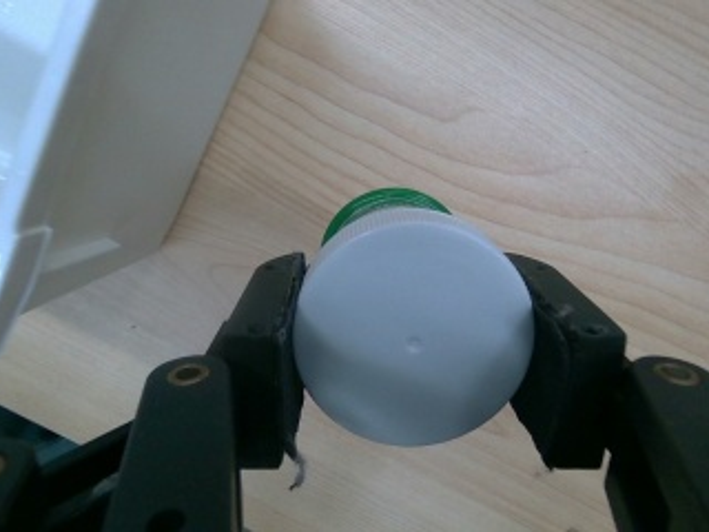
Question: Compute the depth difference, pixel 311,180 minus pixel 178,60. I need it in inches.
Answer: It's 2.9 inches deeper.

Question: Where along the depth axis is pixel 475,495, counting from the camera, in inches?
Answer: It's roughly 10.2 inches from the lens.

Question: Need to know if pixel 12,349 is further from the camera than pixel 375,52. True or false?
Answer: True

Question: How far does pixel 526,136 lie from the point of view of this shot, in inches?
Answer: I'd estimate 8.6 inches.

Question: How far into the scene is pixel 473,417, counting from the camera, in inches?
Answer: Roughly 3.4 inches.

